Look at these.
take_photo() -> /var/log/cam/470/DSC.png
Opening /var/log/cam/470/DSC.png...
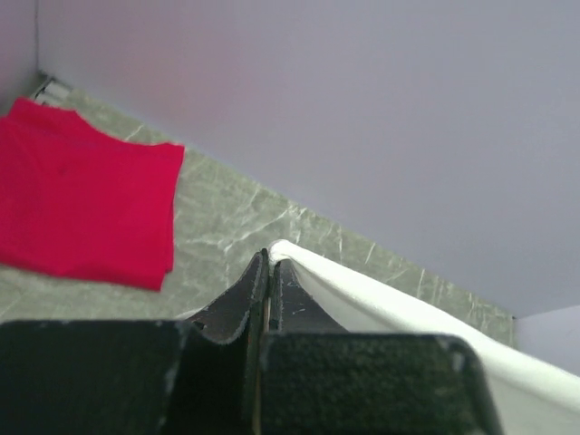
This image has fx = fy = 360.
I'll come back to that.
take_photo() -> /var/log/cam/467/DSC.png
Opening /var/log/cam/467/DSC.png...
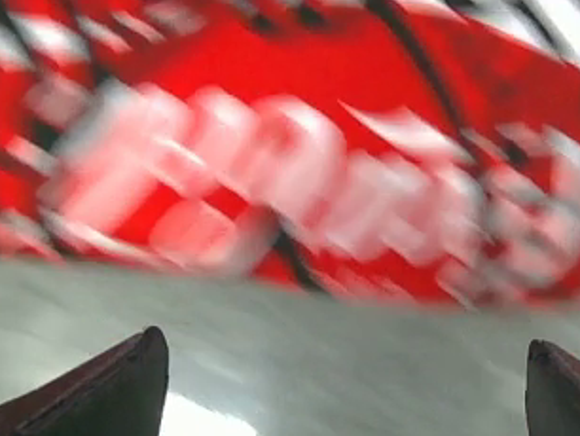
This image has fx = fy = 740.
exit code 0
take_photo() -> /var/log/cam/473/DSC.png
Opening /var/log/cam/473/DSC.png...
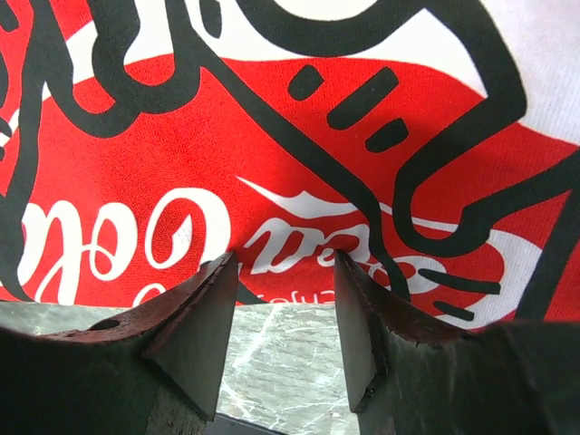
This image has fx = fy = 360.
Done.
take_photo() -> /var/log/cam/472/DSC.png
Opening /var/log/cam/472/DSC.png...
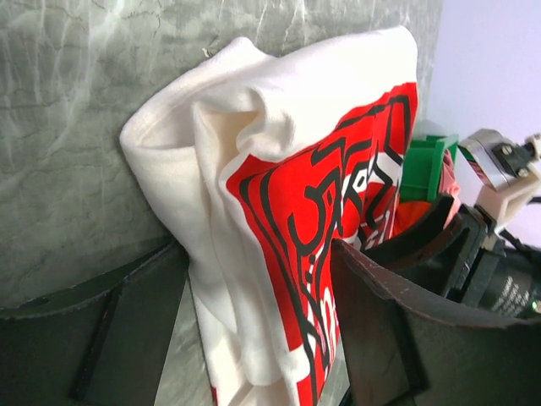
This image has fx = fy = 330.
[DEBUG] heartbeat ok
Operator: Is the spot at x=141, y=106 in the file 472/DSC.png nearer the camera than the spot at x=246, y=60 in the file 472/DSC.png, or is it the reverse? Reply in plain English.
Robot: The spot at x=141, y=106 in the file 472/DSC.png is nearer.
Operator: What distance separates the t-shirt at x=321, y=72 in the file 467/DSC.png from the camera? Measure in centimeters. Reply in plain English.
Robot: I'd say 29.1 centimetres.
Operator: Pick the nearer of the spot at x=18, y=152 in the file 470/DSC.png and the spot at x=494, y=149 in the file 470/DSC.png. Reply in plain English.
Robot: That's the spot at x=18, y=152 in the file 470/DSC.png.
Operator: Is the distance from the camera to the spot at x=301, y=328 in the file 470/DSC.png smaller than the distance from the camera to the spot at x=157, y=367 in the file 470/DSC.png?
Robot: no
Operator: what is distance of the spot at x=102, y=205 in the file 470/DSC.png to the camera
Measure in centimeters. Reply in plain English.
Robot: I'd say 48.0 centimetres.
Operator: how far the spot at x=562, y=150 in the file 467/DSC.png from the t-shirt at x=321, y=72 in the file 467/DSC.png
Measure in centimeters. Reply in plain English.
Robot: It's about 10.2 centimetres.
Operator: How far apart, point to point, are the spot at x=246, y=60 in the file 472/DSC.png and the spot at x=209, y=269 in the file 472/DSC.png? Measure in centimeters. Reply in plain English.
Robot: They're about 9.4 centimetres apart.
